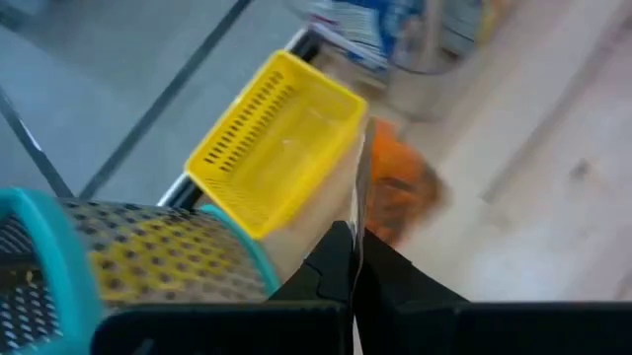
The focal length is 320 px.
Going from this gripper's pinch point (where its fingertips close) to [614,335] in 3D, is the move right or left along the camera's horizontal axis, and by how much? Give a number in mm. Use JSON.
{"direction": "right", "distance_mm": 23}

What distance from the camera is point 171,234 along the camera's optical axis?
0.809ft

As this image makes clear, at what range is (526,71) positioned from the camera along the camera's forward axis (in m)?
0.293

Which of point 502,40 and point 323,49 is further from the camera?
point 323,49

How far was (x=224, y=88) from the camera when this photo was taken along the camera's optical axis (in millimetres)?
1472

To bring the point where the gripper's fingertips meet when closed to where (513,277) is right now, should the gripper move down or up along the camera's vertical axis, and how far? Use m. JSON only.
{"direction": "down", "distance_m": 0.060}

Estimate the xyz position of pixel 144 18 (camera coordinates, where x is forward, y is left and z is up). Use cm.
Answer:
(176.0, 96.9, 90.4)

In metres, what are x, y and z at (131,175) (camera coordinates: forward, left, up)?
(1.515, 0.892, 0.027)

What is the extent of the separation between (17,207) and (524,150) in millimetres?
359

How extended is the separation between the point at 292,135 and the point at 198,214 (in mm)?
126

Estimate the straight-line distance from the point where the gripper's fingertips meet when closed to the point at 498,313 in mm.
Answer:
75

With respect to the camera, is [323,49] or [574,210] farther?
[323,49]

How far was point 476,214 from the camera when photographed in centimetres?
27.8

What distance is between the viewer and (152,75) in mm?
1638

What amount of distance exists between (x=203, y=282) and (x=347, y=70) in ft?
0.825

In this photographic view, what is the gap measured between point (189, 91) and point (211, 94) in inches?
5.42

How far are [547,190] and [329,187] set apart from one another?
0.624 feet

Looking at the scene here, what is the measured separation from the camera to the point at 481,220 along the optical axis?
276mm

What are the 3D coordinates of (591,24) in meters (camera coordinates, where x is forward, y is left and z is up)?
(0.286, -0.245, 0.141)

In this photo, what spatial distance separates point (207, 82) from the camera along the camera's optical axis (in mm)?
1513

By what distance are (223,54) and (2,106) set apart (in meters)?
1.541

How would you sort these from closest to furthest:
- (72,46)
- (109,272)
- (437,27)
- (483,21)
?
(109,272), (483,21), (437,27), (72,46)

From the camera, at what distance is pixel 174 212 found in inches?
11.34

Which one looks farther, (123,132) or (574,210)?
(123,132)

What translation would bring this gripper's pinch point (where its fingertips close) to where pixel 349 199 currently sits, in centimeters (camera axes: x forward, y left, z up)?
(20.4, -1.9, 0.0)

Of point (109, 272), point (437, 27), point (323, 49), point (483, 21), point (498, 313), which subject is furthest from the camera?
point (323, 49)

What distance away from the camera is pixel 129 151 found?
5.101ft
